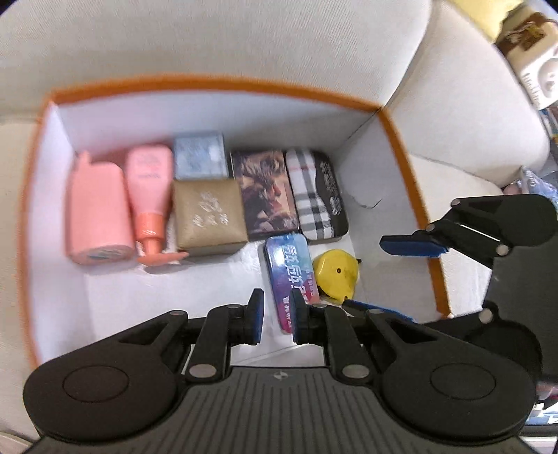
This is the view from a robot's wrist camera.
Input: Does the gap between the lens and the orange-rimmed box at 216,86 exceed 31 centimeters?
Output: no
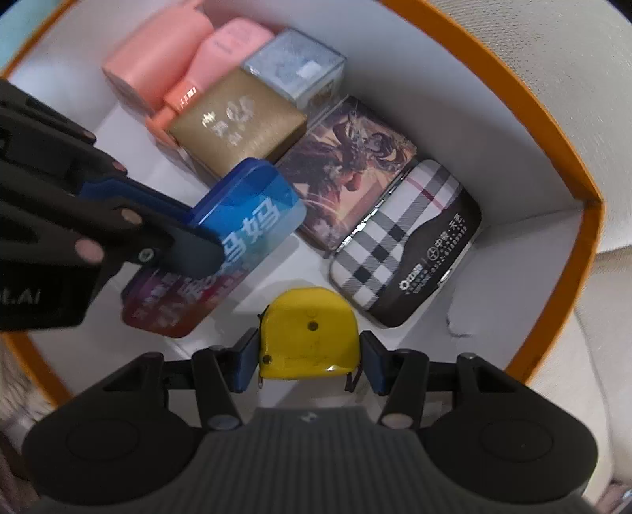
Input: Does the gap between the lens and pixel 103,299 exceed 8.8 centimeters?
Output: yes
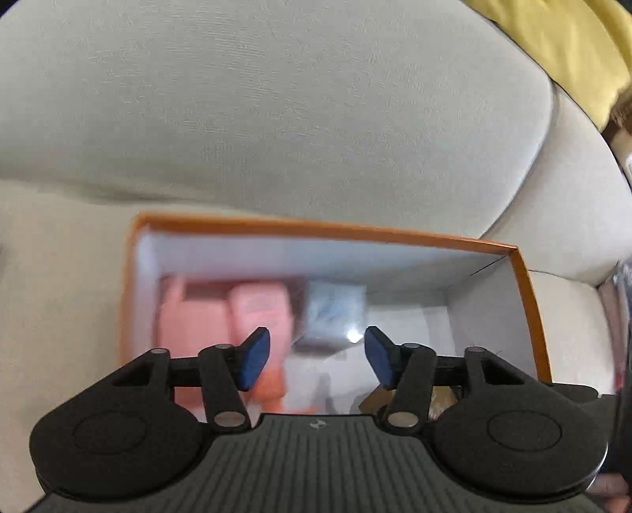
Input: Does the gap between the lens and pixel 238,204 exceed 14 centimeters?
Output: yes
